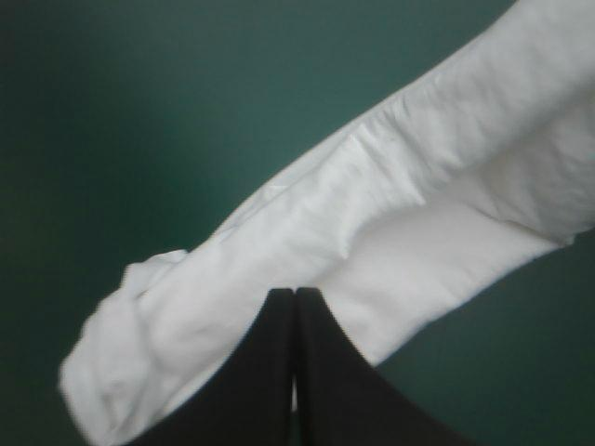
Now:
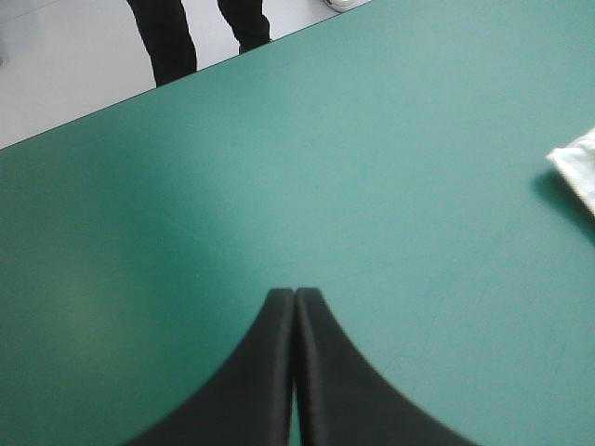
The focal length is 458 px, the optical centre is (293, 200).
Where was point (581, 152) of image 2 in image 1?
out of view
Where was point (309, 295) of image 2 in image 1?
on the gripper
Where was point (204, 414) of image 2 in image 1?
on the gripper
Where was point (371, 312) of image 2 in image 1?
hidden
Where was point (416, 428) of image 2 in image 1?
on the gripper
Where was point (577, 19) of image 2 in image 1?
out of view
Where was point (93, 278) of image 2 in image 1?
out of view
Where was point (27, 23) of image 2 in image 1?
out of view
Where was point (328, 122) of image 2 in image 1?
out of view
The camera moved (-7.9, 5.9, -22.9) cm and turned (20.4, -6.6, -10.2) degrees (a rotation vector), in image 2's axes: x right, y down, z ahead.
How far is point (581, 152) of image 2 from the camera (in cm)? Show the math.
In image 1: out of view, so can't triangulate
Estimated depth ≈ 48.6 cm
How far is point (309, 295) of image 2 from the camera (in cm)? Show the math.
In image 1: it moves with the camera, so can't triangulate
Estimated depth ≈ 11.1 cm
